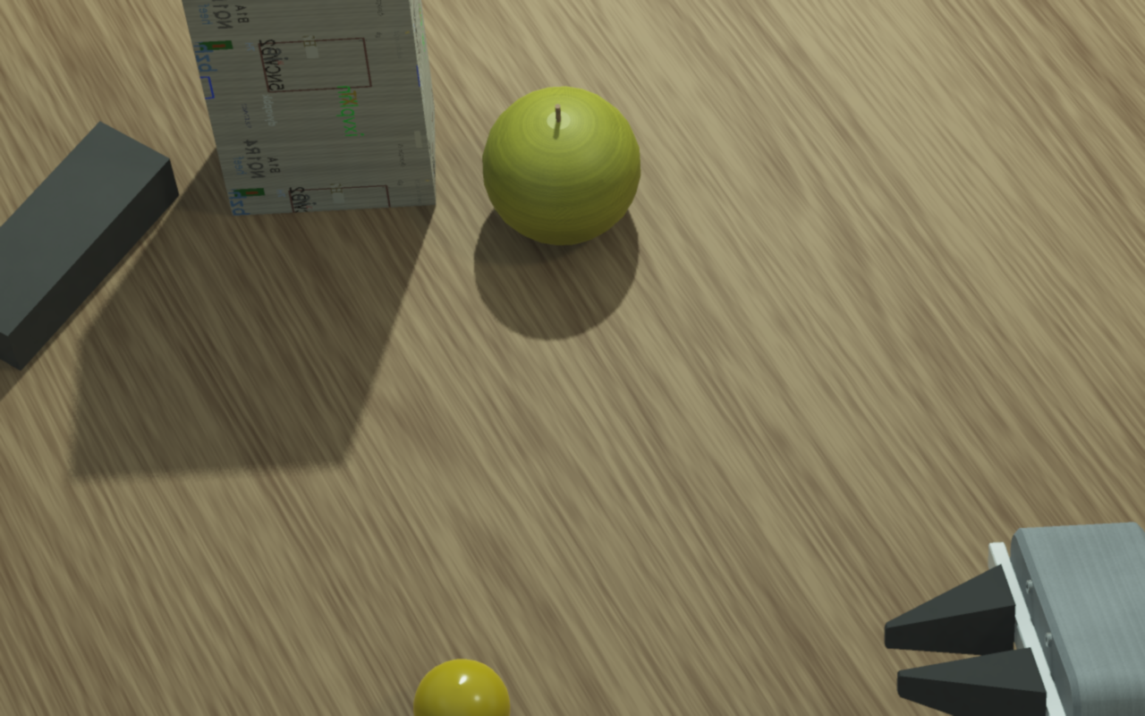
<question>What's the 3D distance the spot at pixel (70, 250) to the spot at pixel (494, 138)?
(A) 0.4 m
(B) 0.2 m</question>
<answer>B</answer>
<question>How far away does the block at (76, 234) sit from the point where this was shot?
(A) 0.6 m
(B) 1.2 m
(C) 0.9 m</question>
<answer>B</answer>
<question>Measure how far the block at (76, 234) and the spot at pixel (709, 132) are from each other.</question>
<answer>0.3 m</answer>
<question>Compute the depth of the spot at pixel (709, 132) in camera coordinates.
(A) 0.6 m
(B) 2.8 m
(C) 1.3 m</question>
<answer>C</answer>
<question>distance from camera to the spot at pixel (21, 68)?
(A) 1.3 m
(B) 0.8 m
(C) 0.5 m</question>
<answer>A</answer>
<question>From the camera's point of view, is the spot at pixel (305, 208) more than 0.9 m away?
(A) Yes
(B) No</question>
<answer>A</answer>
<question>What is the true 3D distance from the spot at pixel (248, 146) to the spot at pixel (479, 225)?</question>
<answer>0.1 m</answer>
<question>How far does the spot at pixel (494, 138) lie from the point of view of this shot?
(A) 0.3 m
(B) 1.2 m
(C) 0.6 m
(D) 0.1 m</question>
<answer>B</answer>
